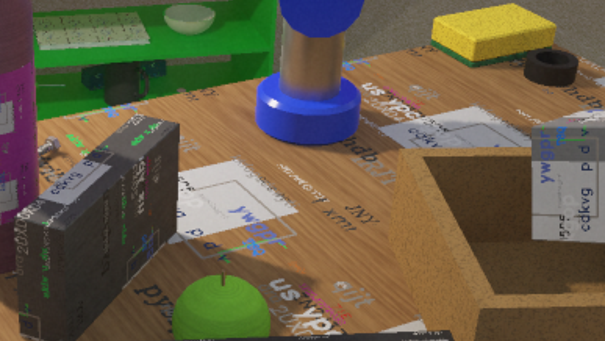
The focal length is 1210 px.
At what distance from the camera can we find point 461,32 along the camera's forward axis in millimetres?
1211

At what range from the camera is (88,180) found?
770mm

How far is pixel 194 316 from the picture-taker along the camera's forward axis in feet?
2.372

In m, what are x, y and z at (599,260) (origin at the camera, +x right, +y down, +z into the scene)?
(0.214, 0.066, 0.900)

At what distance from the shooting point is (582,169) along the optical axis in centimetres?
75.8

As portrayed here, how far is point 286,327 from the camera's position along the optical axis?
799 mm

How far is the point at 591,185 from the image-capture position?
0.757m

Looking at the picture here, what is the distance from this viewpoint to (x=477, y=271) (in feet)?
2.421

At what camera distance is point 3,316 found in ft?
2.570

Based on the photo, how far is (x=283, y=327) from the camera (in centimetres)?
79.9
